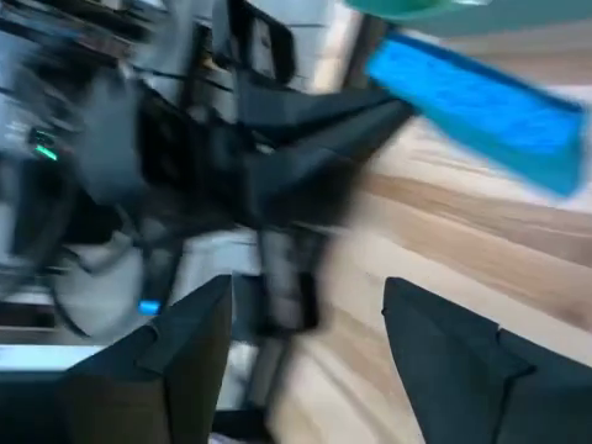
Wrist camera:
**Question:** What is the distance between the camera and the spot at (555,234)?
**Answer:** approx. 32 cm

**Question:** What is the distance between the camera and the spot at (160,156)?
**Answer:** approx. 19 cm

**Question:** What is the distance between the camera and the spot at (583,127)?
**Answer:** approx. 10 cm

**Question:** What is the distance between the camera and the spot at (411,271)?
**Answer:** approx. 43 cm

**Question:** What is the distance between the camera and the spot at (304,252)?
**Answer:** approx. 55 cm

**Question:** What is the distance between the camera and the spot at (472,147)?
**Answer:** approx. 12 cm

